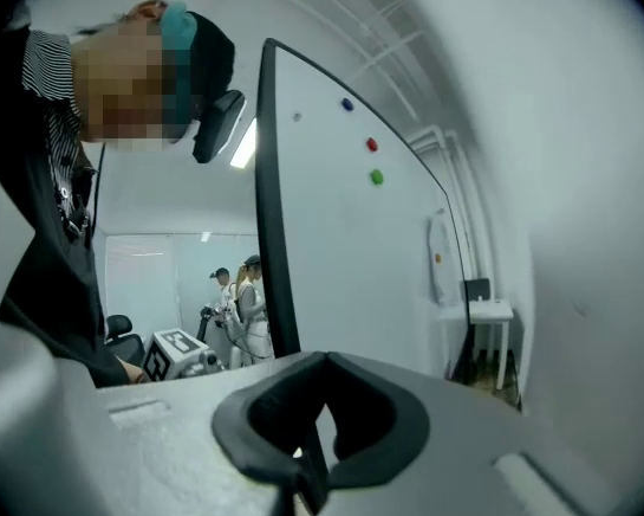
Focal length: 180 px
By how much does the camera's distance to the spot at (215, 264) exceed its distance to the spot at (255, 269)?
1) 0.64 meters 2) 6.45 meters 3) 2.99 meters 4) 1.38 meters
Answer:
4
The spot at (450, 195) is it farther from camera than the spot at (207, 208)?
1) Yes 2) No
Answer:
2
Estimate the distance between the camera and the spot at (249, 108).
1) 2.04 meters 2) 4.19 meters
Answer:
1
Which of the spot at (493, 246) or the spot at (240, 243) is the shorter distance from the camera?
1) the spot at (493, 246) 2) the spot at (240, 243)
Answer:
1
